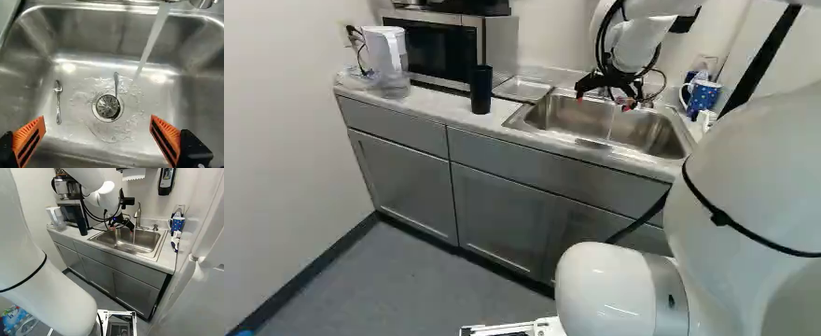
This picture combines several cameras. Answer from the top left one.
camera range to point (x=0, y=107): 29.4 cm
the drain strainer at (x=108, y=106) range from camera: 48.0 cm
shallower of the sink at (x=217, y=108) and the spoon at (x=58, y=102): the sink
point (x=175, y=61) distance from point (x=59, y=35): 39.0 cm
point (x=40, y=146) camera depth: 39.7 cm
est. distance the sink at (x=217, y=108) to the drain strainer at (x=108, y=106): 29.7 cm
